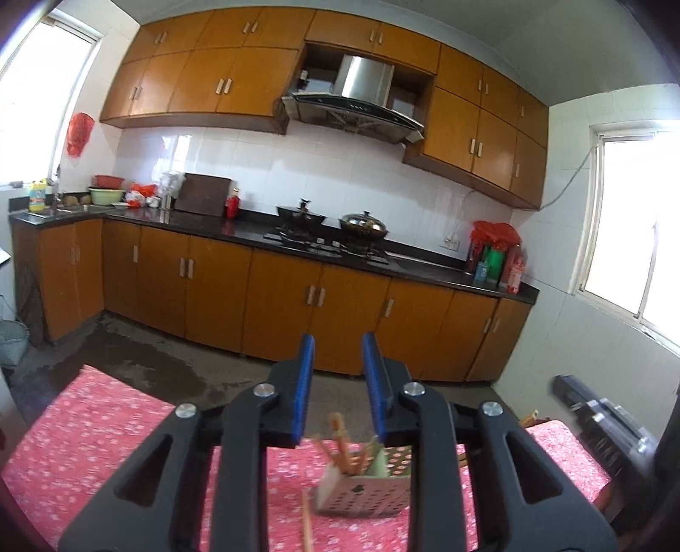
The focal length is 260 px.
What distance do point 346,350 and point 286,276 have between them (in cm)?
55.5

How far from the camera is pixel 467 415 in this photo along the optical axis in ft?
0.22

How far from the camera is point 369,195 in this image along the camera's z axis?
5.897 feet

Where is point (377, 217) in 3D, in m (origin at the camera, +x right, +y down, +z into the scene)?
(0.278, -0.434, 1.838)

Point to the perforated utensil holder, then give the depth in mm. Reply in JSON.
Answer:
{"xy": [365, 492], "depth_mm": 218}

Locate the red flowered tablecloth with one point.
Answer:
[106, 432]

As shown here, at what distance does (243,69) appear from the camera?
1164 millimetres

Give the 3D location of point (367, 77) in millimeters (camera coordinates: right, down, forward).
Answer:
(185, -1259, 1290)

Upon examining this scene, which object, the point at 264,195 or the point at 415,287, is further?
the point at 264,195

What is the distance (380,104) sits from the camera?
1354 mm

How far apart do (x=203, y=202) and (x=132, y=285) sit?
772 mm

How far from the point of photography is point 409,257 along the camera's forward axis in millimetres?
1913

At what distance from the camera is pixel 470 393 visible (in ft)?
5.23

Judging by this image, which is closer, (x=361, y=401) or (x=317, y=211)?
(x=361, y=401)

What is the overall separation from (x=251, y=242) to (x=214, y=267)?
0.839 feet

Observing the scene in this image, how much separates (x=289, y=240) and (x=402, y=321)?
78.6 centimetres

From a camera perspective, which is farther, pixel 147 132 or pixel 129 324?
pixel 147 132

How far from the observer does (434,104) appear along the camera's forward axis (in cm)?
131.2

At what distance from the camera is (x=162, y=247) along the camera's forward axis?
123.6 cm
